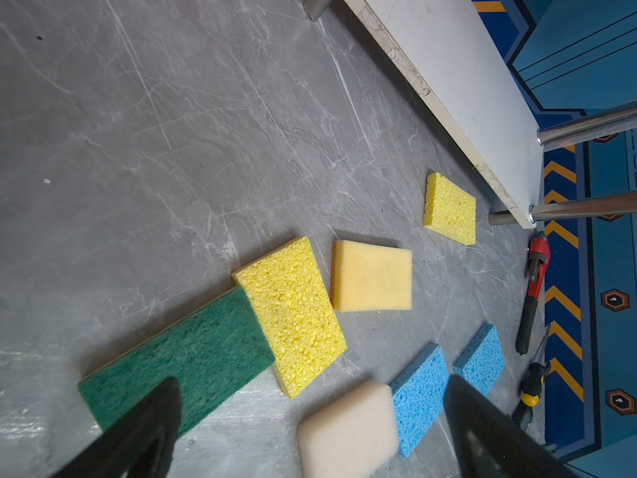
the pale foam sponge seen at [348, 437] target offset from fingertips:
Right 1.3 inches, down 7.6 inches, forward 3.6 inches
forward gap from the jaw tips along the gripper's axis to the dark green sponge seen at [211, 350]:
3.3 inches
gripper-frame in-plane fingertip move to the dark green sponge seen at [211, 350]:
Left 3.0 inches, down 2.9 inches
